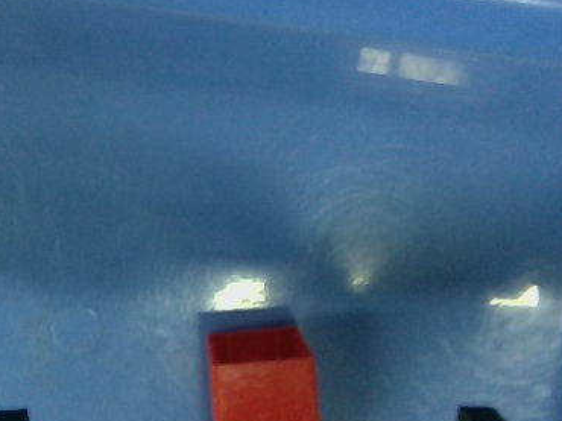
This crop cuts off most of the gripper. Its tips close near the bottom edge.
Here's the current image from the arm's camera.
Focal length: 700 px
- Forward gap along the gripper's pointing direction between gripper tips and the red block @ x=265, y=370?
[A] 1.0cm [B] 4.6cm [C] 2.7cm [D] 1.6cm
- B
